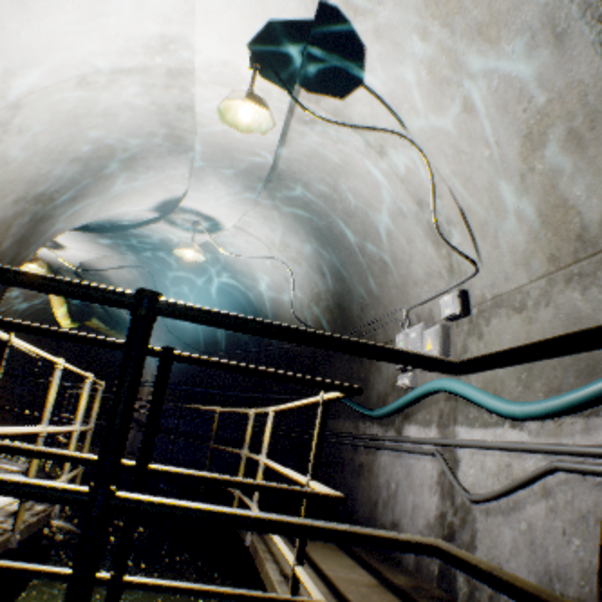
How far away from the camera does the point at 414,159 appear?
4803mm

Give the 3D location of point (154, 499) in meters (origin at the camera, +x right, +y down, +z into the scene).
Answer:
(-0.36, 0.50, 1.43)

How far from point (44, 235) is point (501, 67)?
18.3 ft

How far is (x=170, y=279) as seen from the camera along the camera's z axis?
36.2ft

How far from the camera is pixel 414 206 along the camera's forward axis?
17.1 ft

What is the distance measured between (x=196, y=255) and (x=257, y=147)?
285cm

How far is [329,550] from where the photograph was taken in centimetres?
534

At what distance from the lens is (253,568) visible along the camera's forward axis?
6.11 meters

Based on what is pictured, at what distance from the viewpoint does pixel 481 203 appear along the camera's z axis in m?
4.27

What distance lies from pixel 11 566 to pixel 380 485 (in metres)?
4.52

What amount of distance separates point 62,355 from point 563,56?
809 inches

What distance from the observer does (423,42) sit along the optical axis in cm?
386

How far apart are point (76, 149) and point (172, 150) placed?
1051 mm

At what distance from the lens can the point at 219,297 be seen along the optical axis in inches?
414

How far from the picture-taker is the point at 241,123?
466cm

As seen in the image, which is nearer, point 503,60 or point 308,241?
point 503,60

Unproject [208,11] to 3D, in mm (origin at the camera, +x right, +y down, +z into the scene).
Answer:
(-633, -2008, 4210)

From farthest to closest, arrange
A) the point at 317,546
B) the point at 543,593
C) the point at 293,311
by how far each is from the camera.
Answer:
the point at 293,311
the point at 317,546
the point at 543,593

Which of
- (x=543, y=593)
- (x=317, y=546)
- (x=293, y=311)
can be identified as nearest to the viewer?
(x=543, y=593)

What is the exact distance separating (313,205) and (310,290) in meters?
1.84

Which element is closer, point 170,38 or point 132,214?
point 170,38

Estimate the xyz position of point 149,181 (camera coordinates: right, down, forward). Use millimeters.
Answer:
(-1830, -1431, 7231)

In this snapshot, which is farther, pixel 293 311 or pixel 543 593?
pixel 293 311
